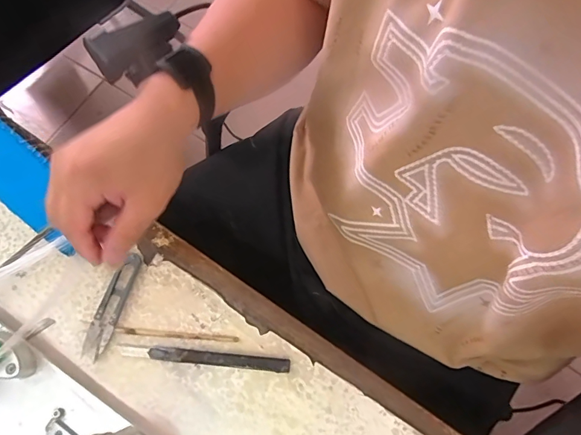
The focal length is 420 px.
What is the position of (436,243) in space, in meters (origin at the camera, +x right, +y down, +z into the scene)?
(0.110, 0.020, 0.328)

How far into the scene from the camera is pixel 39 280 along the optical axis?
39.4 centimetres

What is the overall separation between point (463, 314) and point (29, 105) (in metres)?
1.293

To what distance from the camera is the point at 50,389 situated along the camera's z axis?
349 millimetres

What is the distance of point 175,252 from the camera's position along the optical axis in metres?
0.411

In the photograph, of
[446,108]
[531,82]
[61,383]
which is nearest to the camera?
[531,82]

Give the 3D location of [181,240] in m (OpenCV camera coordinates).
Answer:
(-0.110, 0.024, 0.415)

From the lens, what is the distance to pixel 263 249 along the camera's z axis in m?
0.524

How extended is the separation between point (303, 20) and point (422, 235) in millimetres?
226

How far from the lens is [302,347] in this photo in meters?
0.384

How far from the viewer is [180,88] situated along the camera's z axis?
0.323 m

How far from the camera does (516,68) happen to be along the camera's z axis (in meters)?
0.222

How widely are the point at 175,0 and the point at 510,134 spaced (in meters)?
1.360

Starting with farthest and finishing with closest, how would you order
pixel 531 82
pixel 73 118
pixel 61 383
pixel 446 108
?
pixel 73 118, pixel 61 383, pixel 446 108, pixel 531 82

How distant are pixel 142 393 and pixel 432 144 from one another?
317 millimetres

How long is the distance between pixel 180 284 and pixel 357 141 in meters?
0.211

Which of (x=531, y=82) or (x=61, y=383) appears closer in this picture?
(x=531, y=82)

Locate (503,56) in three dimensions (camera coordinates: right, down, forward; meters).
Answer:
(0.107, -0.082, 0.222)

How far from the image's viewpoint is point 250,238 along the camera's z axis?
525mm

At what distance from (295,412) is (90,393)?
18.1 centimetres

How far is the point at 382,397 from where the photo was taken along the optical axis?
37.4 centimetres

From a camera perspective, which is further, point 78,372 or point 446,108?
point 78,372
